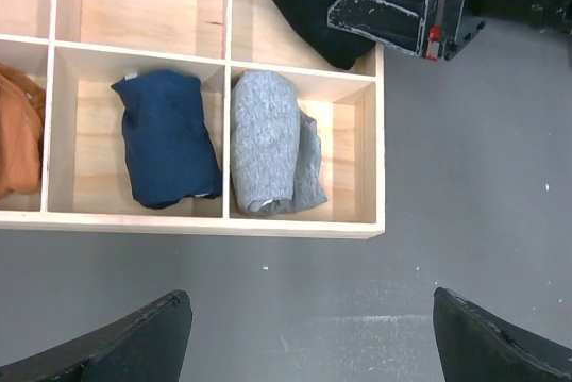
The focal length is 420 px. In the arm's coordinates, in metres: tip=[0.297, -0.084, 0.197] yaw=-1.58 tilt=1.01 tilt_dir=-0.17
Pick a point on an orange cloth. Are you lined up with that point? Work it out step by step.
Orange cloth: pixel (12, 163)
Spot straight below the gripper: (258, 298)
Error right in the picture ~ -0.166 m
Error up in the picture ~ 0.089 m
Picture right, in the arm's axes = (cos(yaw), sin(yaw)) = (cos(-1.58), sin(-1.58)) = (-0.009, -1.000)
Picture up, in the arm's axes = (-sin(yaw), cos(yaw)) = (1.000, -0.009)
Move = error right * picture right + error up * picture up = -0.166 * (-0.009, -1.000) + 0.089 * (1.000, -0.009) = (0.090, 0.165) m
New position = tip + move = (0.297, -0.084) + (0.090, 0.165) = (0.387, 0.081) m
Length of the move = sqrt(0.090**2 + 0.165**2) = 0.188 m
Lined up (within 0.02 m)? 0.188 >= 0.02, so no
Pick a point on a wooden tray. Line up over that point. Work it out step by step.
Wooden tray: pixel (36, 27)
Spot straight below the gripper: (258, 298)
Error right in the picture ~ -0.166 m
Error up in the picture ~ 0.198 m
Picture right, in the arm's axes = (cos(yaw), sin(yaw)) = (cos(-1.58), sin(-1.58)) = (-0.009, -1.000)
Picture up, in the arm's axes = (-sin(yaw), cos(yaw)) = (1.000, -0.009)
Move = error right * picture right + error up * picture up = -0.166 * (-0.009, -1.000) + 0.198 * (1.000, -0.009) = (0.199, 0.164) m
New position = tip + move = (0.297, -0.084) + (0.199, 0.164) = (0.496, 0.080) m
Length of the move = sqrt(0.199**2 + 0.164**2) = 0.258 m
Lined up already (within 0.02 m)? 0.258 >= 0.02, so no
